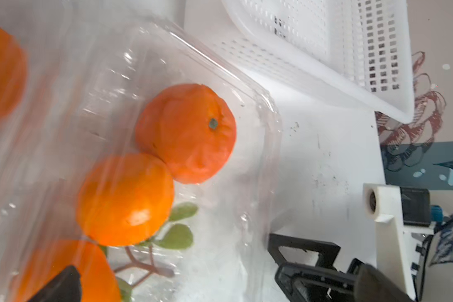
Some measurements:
The width across the large orange at column 186, row 120 works out to 2.8 inches.
From the viewpoint of this photo, the large orange at column 186, row 120 is 7.9 inches away.
